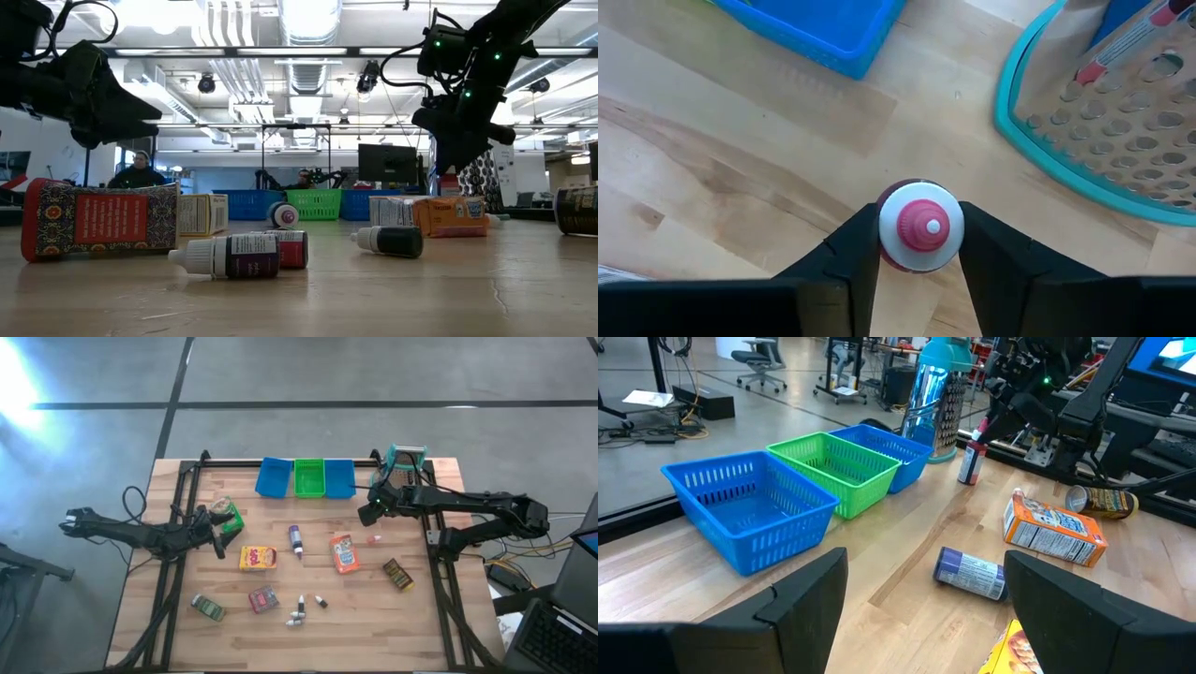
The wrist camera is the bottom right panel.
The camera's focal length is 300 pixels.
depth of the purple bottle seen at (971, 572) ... 338mm
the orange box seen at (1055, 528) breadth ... 78mm
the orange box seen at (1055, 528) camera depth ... 434mm
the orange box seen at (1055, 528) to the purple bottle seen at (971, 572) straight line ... 178mm
